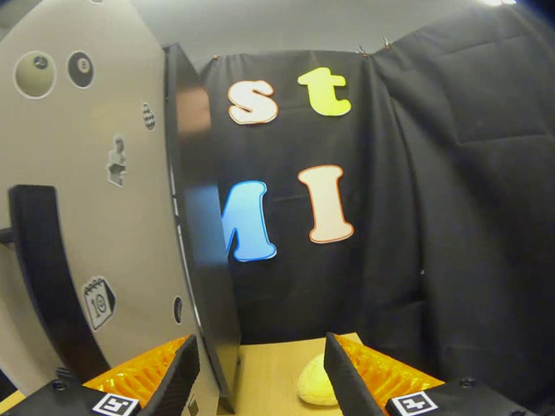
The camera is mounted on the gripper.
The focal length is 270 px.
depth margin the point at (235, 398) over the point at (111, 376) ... 37.8 cm
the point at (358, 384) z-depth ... 7.9 cm
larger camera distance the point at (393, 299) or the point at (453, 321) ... The point at (393, 299)
